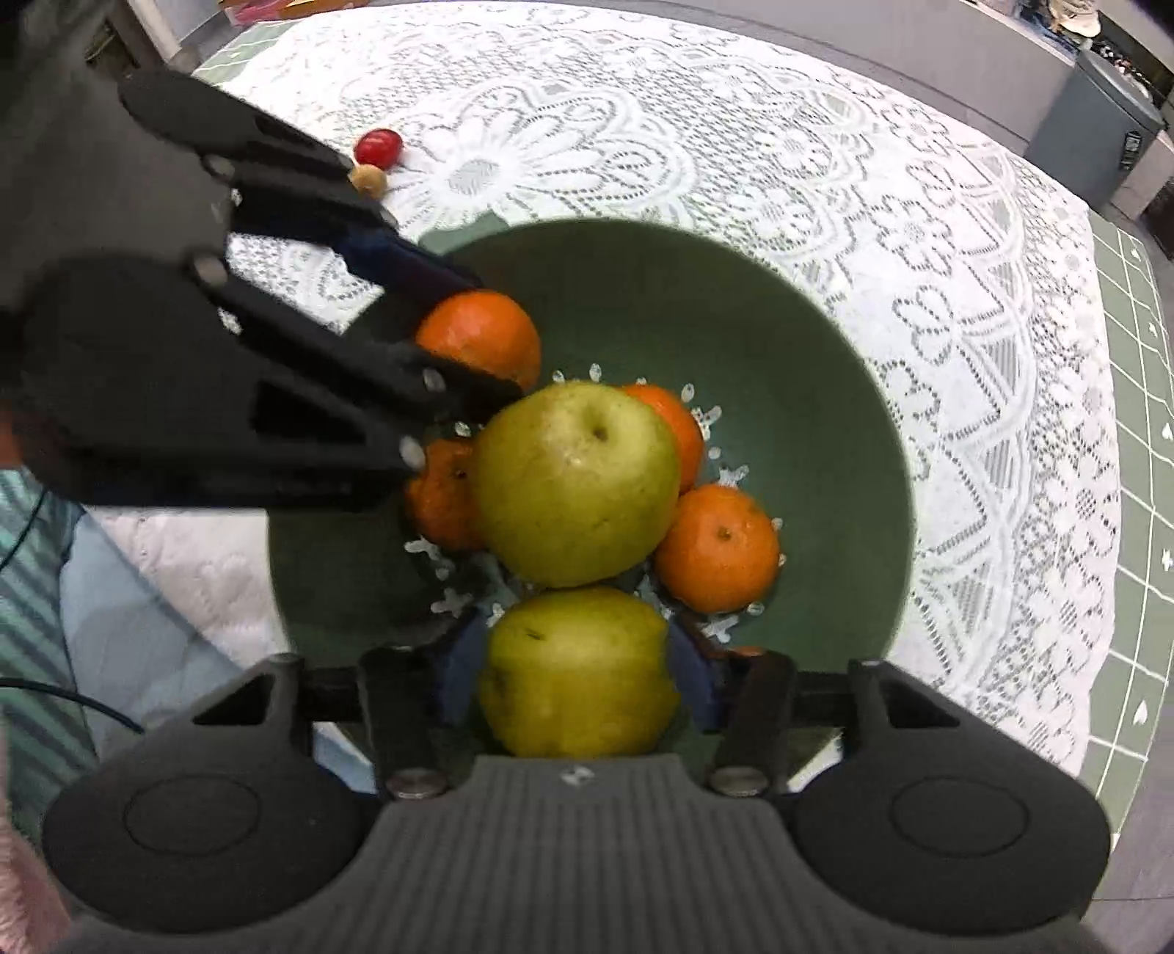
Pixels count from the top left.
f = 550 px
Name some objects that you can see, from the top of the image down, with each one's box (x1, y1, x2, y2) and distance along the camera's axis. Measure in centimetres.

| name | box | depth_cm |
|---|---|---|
| white lace tablecloth | [101, 3, 1120, 772] | 25.7 |
| red cherry tomato | [354, 129, 403, 170] | 29.1 |
| brown nut | [349, 164, 387, 200] | 28.5 |
| green bowl | [269, 218, 914, 671] | 18.2 |

